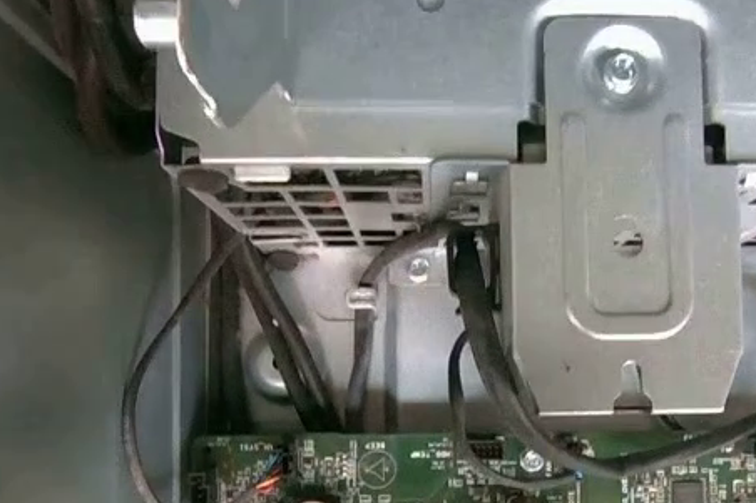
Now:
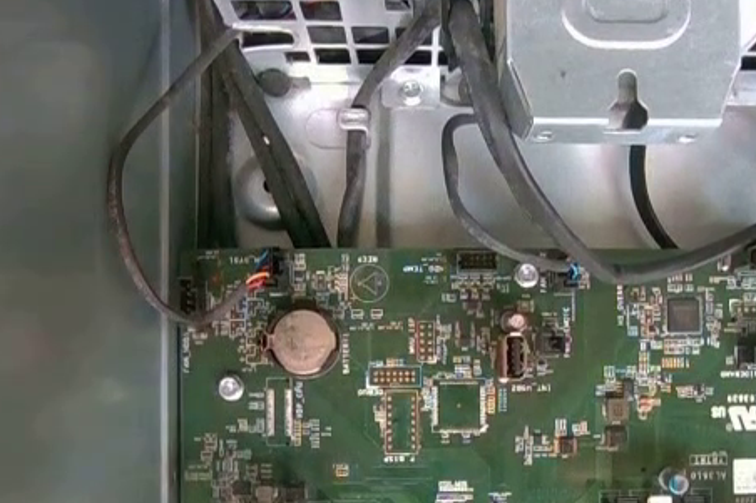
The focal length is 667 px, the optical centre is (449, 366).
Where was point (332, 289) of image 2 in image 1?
[340, 476]
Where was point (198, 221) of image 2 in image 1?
[208, 393]
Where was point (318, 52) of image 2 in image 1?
[326, 241]
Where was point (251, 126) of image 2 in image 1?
[261, 309]
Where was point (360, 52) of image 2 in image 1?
[367, 241]
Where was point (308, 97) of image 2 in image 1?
[316, 268]
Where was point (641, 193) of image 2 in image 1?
hidden
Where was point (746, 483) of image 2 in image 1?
out of view
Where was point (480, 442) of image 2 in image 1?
out of view
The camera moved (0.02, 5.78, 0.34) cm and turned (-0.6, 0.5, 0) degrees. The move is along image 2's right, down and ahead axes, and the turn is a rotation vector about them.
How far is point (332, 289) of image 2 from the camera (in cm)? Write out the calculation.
Match in image 1: (340, 476)
Lens distortion: small
With the camera's turn undone = (340, 476) rotated by (0.6, -0.5, 0) degrees = (334, 469)
Parallax in y = 469 - 289 = 180 px
Pixels from centre = 469 - 366 = 103 px
Depth = (focal length · move down - pixels from centre · move ahead) / parallax = (667 · 5.78 - 103 · 0.34) / 180 = (3855.26 - 35.02) / 180 = 3820.24 / 180 = 21.2 cm
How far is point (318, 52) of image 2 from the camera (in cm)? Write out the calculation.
Match in image 1: (326, 241)
Lens distortion: small
With the camera's turn undone = (326, 241) rotated by (0.6, -0.5, 0) degrees = (320, 234)
Parallax in y = 234 - 52 = 182 px
Pixels from centre = 234 - 366 = -132 px
Depth = (focal length · move down - pixels from centre · move ahead) / parallax = (667 · 5.78 - (-132) · 0.34) / 182 = (3855.26 - (-44.88)) / 182 = 3900.14 / 182 = 21.4 cm
